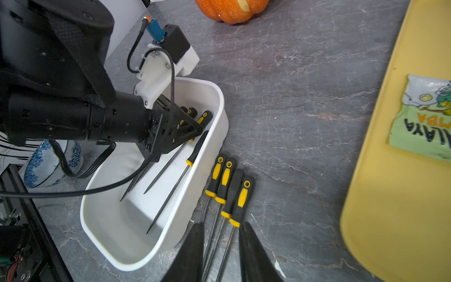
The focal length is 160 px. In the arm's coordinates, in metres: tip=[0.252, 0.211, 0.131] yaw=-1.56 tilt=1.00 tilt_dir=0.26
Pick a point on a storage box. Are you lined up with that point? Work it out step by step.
Storage box: at (181, 220)
Where the gripper would land, going straight down: (256, 230)
Error right in the picture ≈ -0.085 m
Error up in the picture ≈ 0.009 m
Picture right, in the arm's axes = (cos(yaw), sin(yaw)) = (cos(-1.56), sin(-1.56)) = (0.011, -1.000)
Picture up, in the arm's axes = (-sin(yaw), cos(yaw)) = (1.000, 0.011)
Move = error right · picture right + error up · picture up = -0.085 · (0.011, -1.000) + 0.009 · (1.000, 0.011) = (0.008, 0.085) m
Target = tip + move = (0.252, 0.211) + (0.008, 0.085) = (0.260, 0.296) m
Length of the move = √(0.008² + 0.085²) = 0.085 m
Lined up (within 0.02 m)? 0.085 ≥ 0.02, so no
